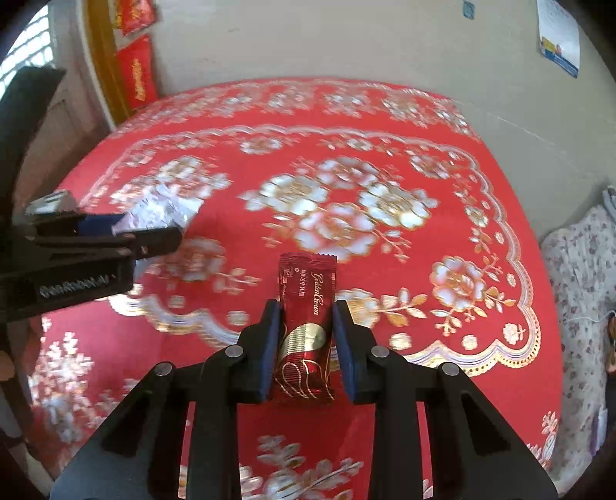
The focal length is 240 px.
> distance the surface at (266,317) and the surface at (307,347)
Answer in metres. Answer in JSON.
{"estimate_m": 0.024}
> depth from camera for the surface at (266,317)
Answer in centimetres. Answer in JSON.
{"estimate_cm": 10.1}
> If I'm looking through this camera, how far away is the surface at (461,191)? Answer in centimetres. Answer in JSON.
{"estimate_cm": 20.2}
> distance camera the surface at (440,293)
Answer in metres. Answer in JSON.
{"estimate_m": 0.143}
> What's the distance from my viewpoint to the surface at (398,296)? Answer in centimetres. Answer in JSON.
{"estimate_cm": 14.5}
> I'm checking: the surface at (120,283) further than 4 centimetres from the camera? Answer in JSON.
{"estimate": true}
